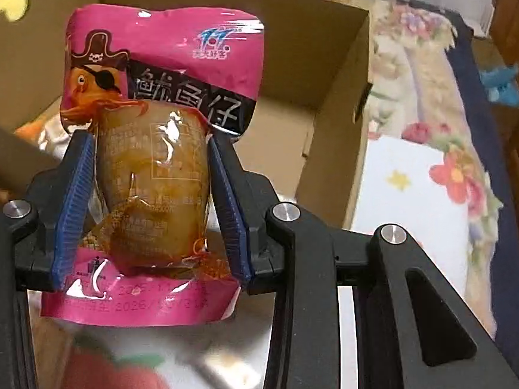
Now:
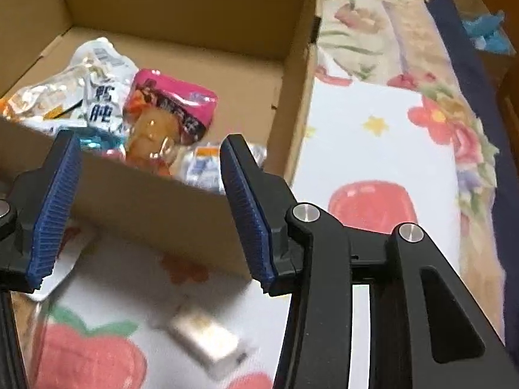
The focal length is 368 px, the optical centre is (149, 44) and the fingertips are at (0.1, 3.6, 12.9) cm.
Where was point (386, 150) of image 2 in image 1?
[407, 204]
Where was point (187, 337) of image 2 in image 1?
[213, 373]
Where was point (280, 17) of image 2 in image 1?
[320, 69]
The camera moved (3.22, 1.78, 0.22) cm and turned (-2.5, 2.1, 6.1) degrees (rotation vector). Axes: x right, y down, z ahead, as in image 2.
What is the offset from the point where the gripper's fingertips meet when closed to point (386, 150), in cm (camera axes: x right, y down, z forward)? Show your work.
Match in image 1: (407, 204)
Lens distortion: too large to triangulate
Depth by eye ≈ 25.4 cm
Right of the camera ≈ 20.0 cm
Down from the camera ≈ 8.9 cm
Offset = (right, down, depth) − fingertips = (20.0, 8.9, 25.4) − (0.1, 3.6, 12.9) = (19.9, 5.3, 12.5) cm
Would the fingertips close on that exact spot? no
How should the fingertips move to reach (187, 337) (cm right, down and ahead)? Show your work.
Match in image 1: (213, 373)
Lens distortion: too large to triangulate
Depth by eye ≈ 16.1 cm
Right of the camera ≈ 2.2 cm
Down from the camera ≈ 16.8 cm
Offset = (right, down, depth) − fingertips = (2.2, 16.8, 16.1) − (0.1, 3.6, 12.9) = (2.1, 13.2, 3.2) cm
Would the fingertips close on that exact spot? no
